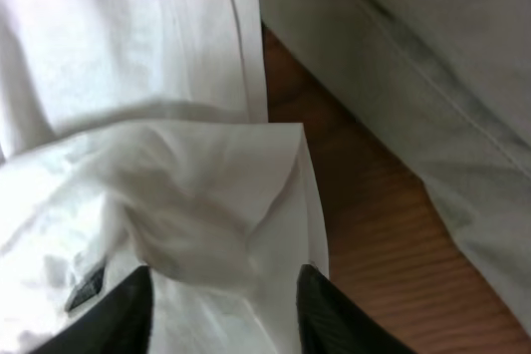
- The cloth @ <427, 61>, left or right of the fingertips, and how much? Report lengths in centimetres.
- 8.0 cm right
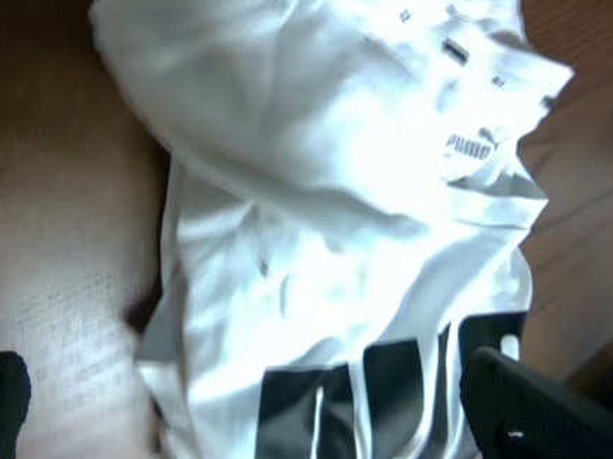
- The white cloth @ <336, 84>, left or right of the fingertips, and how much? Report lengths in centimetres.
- 2.9 cm right
